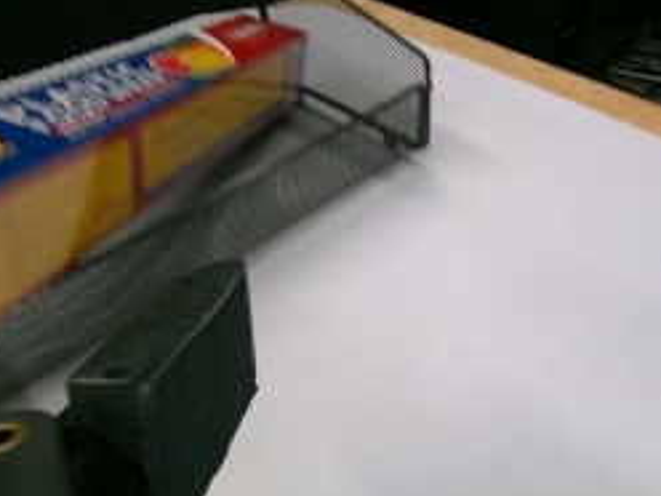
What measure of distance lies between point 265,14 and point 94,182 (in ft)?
0.769

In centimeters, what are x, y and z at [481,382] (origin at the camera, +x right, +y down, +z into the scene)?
(7.1, 6.3, 26.5)

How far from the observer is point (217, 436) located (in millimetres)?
85

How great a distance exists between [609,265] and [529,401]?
0.104 metres

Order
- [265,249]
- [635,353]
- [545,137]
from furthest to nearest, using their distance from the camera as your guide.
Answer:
[545,137] > [265,249] > [635,353]

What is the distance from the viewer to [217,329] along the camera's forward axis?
0.084m

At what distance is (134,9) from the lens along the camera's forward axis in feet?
1.956

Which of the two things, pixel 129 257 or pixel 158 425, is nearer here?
pixel 158 425

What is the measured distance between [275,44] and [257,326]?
18.9 centimetres

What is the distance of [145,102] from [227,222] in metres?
0.069

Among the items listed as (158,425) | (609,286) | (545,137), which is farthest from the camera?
(545,137)

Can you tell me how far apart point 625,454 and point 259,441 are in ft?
0.517

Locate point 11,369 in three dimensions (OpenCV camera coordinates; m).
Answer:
(-0.139, 0.054, 0.275)

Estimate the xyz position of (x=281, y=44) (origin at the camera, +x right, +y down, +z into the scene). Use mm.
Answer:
(-31, -133, 386)

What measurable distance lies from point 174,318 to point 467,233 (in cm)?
27.9

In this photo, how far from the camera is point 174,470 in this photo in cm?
7.2

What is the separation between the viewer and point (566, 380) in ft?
0.851

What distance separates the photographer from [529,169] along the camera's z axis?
379 millimetres

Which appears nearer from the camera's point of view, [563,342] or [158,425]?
[158,425]

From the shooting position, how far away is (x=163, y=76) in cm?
31.3

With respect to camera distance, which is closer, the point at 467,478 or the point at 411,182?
the point at 467,478

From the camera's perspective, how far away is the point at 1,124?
255 mm

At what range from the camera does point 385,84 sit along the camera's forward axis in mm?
393
